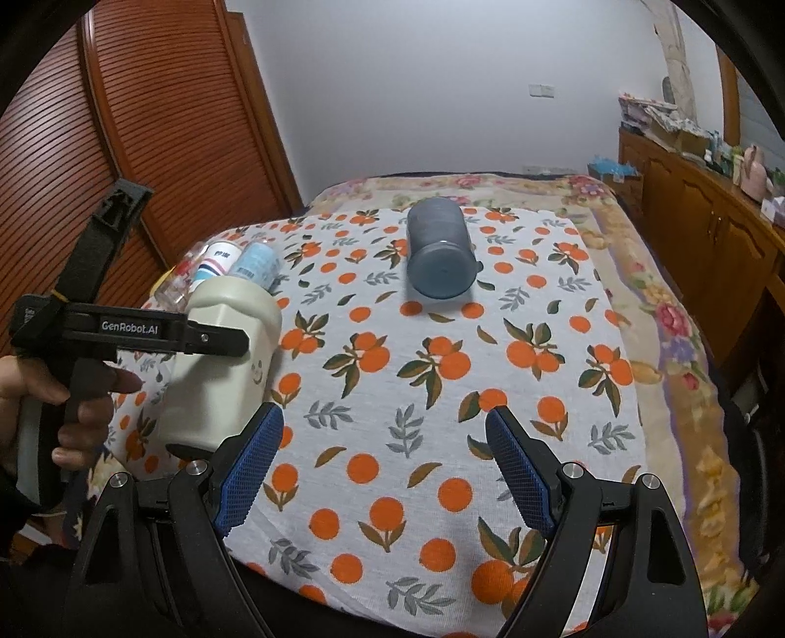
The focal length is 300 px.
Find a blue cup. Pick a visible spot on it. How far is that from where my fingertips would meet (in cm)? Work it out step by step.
Where the fingertips would meet: at (387, 408), depth ≈ 12.9 cm
Blue cup: at (438, 255), depth ≈ 24.7 cm
Forward = object depth - fingertip depth = 24.7 - 12.9 = 11.8 cm
Right of the fingertips ≈ 4.4 cm
Down from the fingertips ≈ -9.5 cm
Total distance = sqrt(forward^2 + right^2 + down^2) = sqrt(11.8^2 + 4.4^2 + (-9.5)^2) = 15.8 cm
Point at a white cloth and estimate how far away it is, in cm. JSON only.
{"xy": [393, 393], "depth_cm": 21.9}
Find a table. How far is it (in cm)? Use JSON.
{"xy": [441, 393], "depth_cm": 21.1}
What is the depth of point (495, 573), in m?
0.115
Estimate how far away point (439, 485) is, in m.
0.163
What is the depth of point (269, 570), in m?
0.133
